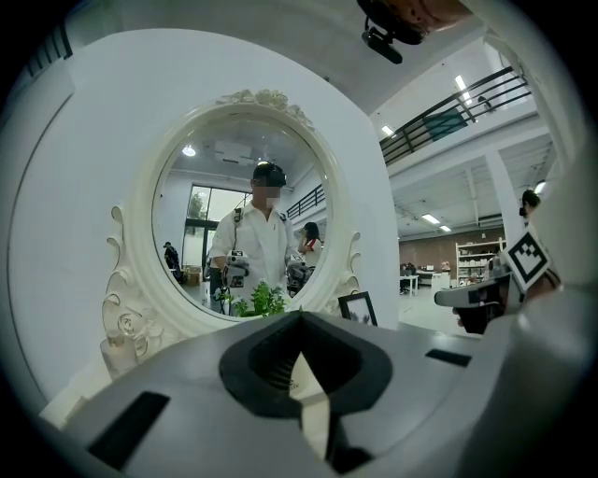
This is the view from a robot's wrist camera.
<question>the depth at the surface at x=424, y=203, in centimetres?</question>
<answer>~297.4 cm</answer>
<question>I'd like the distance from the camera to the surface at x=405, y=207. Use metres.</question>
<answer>~3.346 m</answer>
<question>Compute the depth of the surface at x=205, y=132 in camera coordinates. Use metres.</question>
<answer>~0.286 m</answer>
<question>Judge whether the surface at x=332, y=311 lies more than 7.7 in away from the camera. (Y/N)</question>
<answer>Y</answer>
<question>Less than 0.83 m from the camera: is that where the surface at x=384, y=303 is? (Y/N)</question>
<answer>Y</answer>
